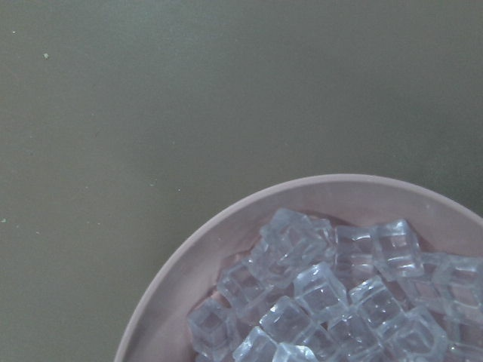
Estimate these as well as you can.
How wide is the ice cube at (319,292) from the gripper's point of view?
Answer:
~2.4 cm.
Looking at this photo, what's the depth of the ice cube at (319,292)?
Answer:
~18.5 cm.
